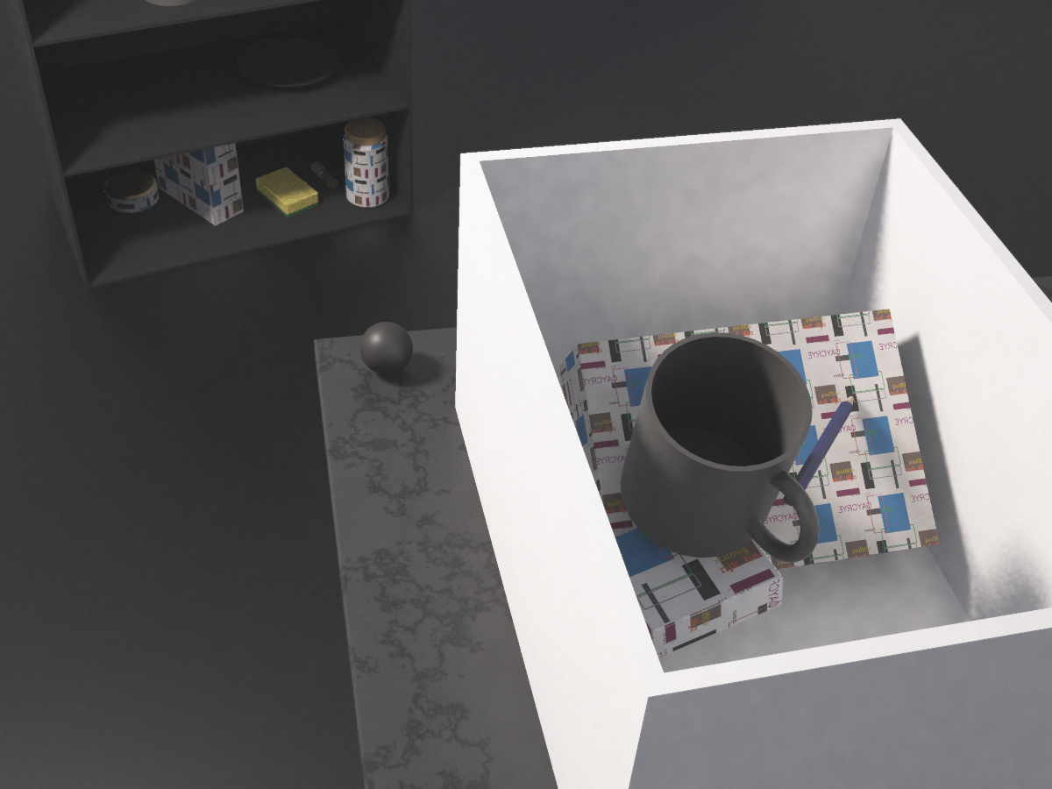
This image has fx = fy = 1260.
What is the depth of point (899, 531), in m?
0.794
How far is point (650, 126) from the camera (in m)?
2.409
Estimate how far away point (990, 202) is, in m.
2.282
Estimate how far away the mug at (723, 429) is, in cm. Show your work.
Real span ≈ 12.8 cm
Edge pixels: (717, 556), (729, 333)
Span in pixels = √((729 − 717)² + (556 − 333)²) = 223 px
Distance from the camera = focal length × real span / span in pixels = 1260 × 12.8 / 223 = 72.3 cm
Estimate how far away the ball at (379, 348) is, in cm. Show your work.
Real span ≈ 3.9 cm
Edge pixels: (359, 348), (412, 348)
Span in pixels = 412 − 359 = 53 px
Distance from the camera = focal length × real span / span in pixels = 1260 × 3.9 / 53 = 92.7 cm
